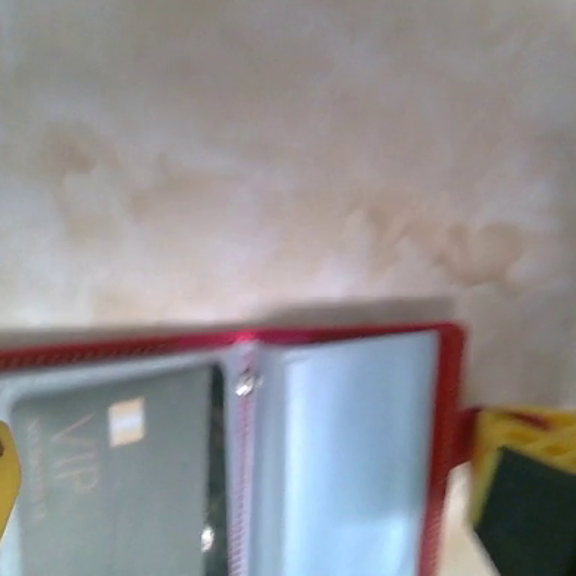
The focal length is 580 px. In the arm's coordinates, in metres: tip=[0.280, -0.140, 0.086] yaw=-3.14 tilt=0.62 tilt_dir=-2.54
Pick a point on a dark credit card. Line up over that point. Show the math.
Dark credit card: at (119, 473)
Spot straight below the gripper: (162, 338)
Gap right in the picture ~ -0.015 m
Gap up in the picture ~ -0.031 m
Picture right, in the arm's axes = (cos(yaw), sin(yaw)) = (cos(-3.14), sin(-3.14)) = (-1.000, -0.002)
Picture up, in the arm's axes = (-sin(yaw), cos(yaw)) = (0.002, -1.000)
Move = gap right * picture right + gap up * picture up = -0.015 * (-1.000, -0.002) + (-0.031) * (0.002, -1.000) = (0.015, 0.031) m
Goal = tip + move = (0.280, -0.140) + (0.015, 0.031) = (0.295, -0.109) m
Distance to move = sqrt(0.015**2 + 0.031**2) = 0.034 m
Lined up already (within 0.02 m)? 0.034 >= 0.02, so no
